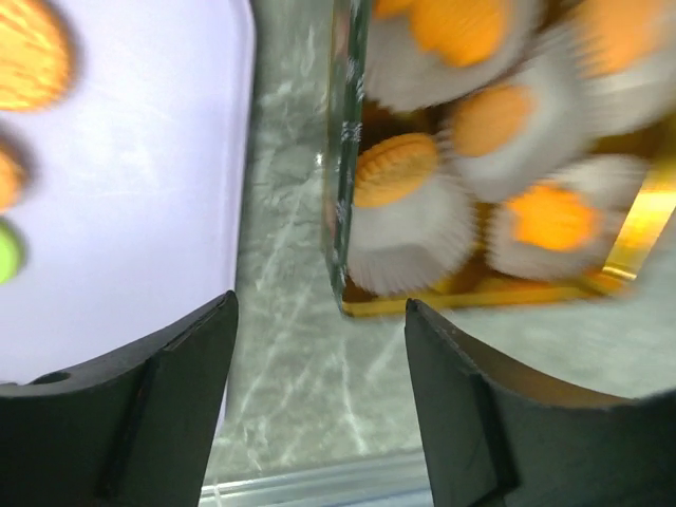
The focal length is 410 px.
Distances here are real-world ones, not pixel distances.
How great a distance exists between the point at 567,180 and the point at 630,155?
0.034m

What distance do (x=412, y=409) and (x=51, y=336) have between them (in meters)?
0.268

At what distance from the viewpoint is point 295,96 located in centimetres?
19.7

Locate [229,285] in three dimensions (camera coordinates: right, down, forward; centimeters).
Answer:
(-6.2, 1.7, 23.9)

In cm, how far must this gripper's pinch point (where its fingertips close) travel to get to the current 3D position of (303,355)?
15.1

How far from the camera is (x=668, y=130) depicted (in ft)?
0.693

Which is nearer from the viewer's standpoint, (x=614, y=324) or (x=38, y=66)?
(x=38, y=66)

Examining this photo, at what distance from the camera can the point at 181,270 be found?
232 mm

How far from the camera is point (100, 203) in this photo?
204 millimetres

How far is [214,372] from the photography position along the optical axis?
0.124m

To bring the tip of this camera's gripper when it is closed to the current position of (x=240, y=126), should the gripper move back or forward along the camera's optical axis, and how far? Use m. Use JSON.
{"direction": "forward", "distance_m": 0.045}

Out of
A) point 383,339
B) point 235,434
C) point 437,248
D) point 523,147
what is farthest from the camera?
point 235,434

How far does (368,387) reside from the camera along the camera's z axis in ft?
1.051

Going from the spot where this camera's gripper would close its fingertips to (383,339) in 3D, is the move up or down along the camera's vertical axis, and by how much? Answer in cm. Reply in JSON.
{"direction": "down", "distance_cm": 4.2}

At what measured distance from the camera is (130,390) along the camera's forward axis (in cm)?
7.4

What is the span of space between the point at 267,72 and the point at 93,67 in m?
0.073

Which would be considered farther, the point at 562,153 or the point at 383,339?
the point at 383,339

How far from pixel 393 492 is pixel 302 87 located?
1.292ft

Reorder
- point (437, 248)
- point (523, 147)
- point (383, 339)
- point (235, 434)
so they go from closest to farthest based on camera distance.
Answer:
point (523, 147) < point (437, 248) < point (383, 339) < point (235, 434)

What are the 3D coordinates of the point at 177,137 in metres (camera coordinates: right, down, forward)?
(-0.075, -0.056, 0.194)

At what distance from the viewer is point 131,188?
202mm

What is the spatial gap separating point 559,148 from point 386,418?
0.247 metres

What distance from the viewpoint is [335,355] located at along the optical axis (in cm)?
29.5

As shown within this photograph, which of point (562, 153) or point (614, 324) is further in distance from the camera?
point (614, 324)

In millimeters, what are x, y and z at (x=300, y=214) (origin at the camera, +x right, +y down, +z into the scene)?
(-20, -23, 231)

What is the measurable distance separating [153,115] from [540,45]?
177mm

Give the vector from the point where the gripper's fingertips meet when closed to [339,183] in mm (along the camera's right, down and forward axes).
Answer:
(7, -48, 23)
